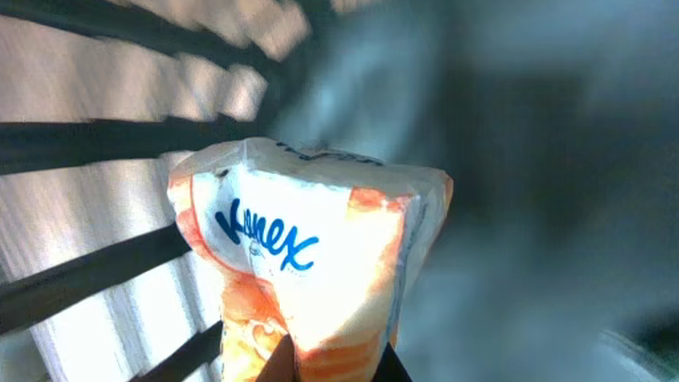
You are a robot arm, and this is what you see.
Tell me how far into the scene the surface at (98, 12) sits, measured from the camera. Depth: 0.088 m.
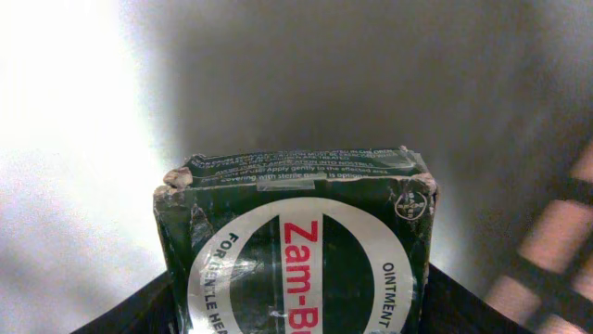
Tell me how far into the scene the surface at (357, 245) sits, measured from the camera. Depth: 0.067 m.
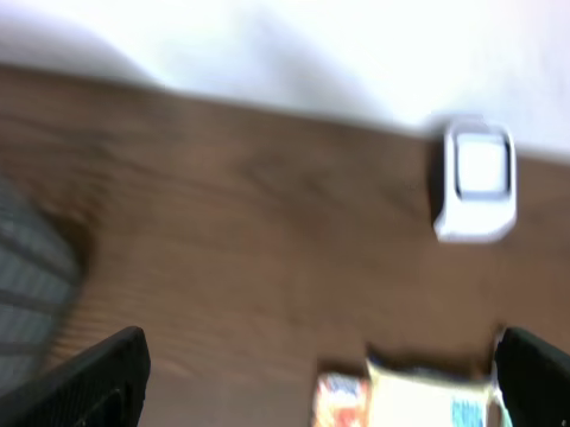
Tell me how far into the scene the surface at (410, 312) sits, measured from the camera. Depth: 0.442 m.
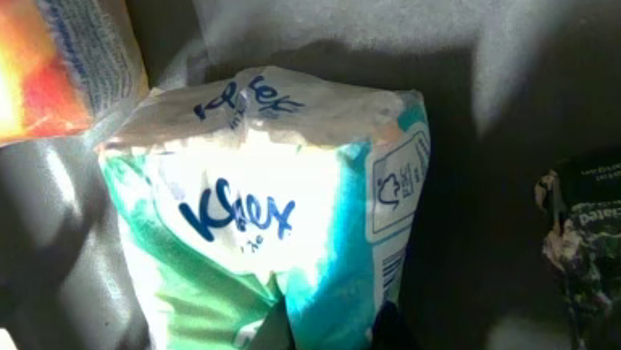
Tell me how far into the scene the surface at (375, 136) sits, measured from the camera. Depth: 0.069 m.
